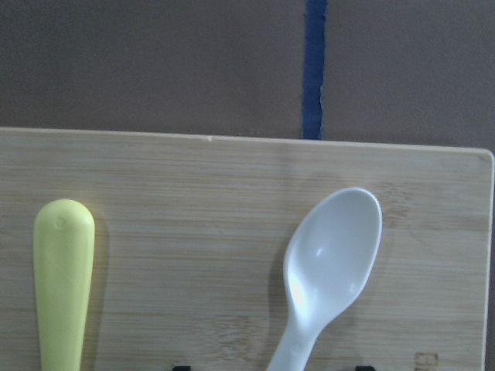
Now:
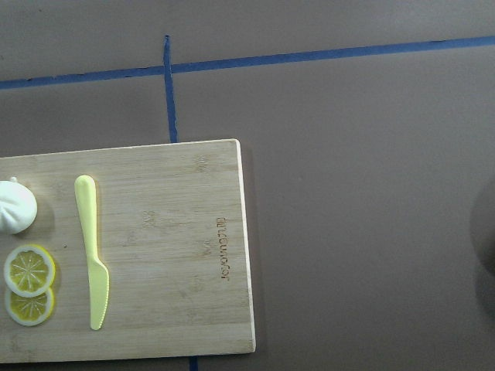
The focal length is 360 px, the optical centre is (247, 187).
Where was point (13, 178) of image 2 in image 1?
out of view
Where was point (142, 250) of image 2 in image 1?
out of view
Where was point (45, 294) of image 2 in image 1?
out of view
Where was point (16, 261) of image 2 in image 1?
out of view
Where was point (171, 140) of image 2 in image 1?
[304, 132]
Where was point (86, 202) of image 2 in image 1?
[63, 277]
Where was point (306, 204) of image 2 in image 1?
out of view
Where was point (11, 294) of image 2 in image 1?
out of view
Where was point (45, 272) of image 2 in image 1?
out of view
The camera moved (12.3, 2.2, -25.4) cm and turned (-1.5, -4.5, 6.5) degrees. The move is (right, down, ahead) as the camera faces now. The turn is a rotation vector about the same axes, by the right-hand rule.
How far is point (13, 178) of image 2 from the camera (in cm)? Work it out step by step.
Match in image 1: out of view, so can't triangulate
Depth ≈ 39.9 cm
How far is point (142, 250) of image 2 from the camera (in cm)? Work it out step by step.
Match in image 1: out of view, so can't triangulate
Depth ≈ 40.3 cm
